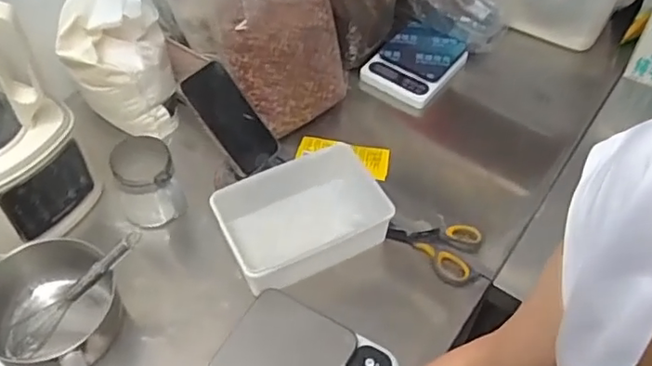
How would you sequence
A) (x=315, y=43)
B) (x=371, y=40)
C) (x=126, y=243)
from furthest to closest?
(x=371, y=40) → (x=315, y=43) → (x=126, y=243)

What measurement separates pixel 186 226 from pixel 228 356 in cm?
25.2

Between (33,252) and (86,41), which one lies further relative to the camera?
(86,41)

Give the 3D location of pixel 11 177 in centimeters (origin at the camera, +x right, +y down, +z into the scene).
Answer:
(-38.6, -0.6, 72.6)

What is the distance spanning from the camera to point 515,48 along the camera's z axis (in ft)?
3.690

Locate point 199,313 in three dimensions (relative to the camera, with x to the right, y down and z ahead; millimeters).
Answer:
(-167, 172, 780)

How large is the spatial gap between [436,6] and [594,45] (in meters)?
0.323

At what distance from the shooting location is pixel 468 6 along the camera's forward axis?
1088 mm

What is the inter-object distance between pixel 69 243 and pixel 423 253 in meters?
0.467

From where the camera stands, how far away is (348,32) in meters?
1.021

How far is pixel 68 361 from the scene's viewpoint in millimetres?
644

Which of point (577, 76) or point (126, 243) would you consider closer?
point (126, 243)

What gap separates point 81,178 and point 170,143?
16.9 cm

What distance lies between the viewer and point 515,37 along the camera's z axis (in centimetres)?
112.3

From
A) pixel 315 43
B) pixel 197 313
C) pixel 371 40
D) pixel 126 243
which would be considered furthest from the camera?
pixel 371 40

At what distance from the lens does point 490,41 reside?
3.614 feet

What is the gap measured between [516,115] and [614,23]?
0.246 m

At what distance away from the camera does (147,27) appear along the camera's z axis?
916 mm

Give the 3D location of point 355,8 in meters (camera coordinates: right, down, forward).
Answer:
(0.049, -0.295, 1.001)

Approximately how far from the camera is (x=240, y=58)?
2.835 ft

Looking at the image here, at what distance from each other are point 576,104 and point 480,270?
525mm

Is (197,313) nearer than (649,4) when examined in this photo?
Yes

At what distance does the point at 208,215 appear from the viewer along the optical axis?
2.758 feet
